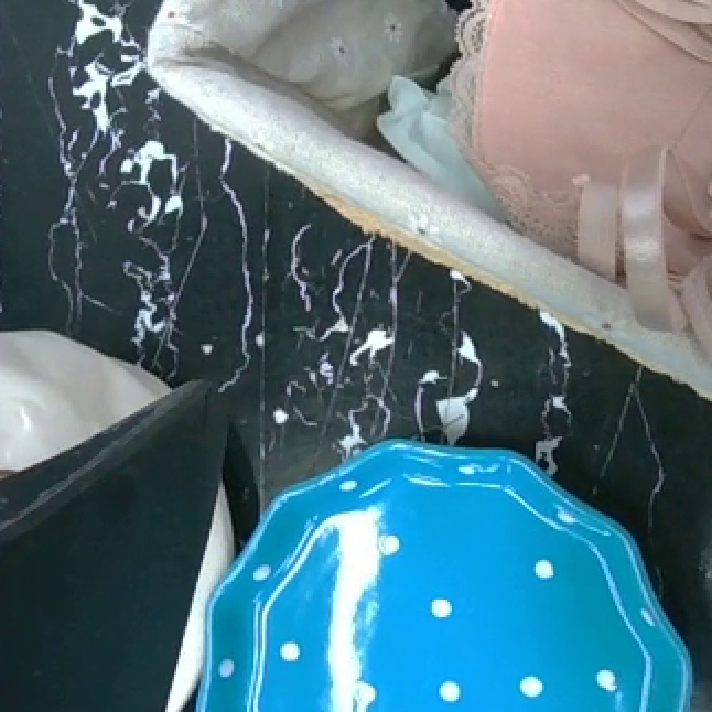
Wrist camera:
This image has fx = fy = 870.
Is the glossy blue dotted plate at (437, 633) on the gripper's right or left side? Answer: left
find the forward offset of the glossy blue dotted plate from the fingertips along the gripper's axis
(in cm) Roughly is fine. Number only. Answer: 4
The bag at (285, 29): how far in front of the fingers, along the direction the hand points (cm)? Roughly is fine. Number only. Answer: 14
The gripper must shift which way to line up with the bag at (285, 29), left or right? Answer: left
